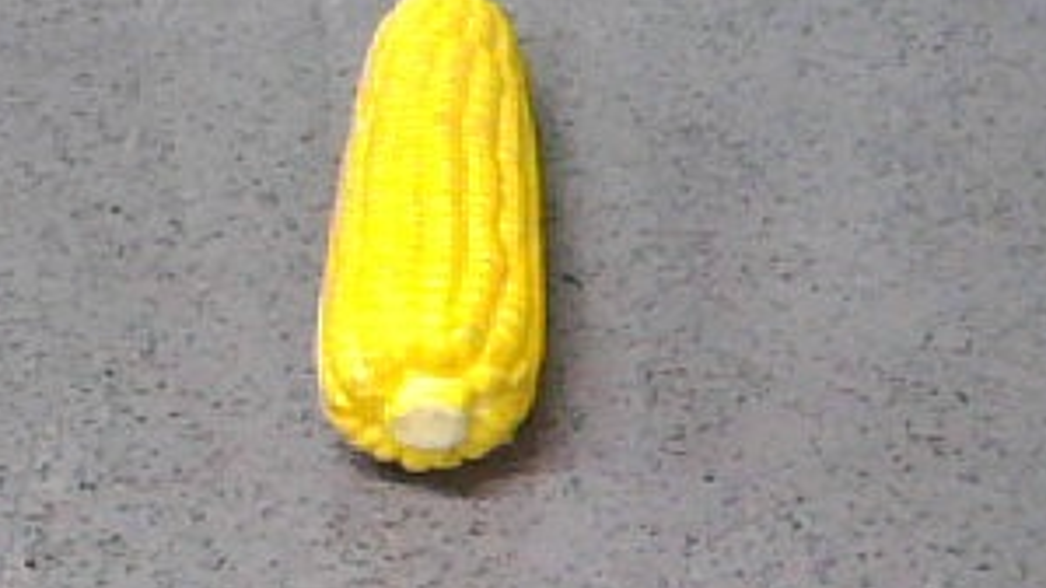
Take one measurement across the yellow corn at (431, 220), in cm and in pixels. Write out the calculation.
True size: about 4.8 cm
Edge pixels: (334, 220), (540, 220)
Size in pixels = 540 - 334 = 206 px
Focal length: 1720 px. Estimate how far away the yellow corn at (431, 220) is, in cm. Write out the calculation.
Distance = focal length * true size / size in pixels = 1720 * 4.8 / 206 = 40.1 cm
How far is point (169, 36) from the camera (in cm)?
51.9
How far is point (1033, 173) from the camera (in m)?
0.470
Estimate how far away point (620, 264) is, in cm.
44.6
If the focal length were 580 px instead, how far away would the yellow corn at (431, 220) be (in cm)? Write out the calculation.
Distance = focal length * true size / size in pixels = 580 * 4.8 / 206 = 13.5 cm
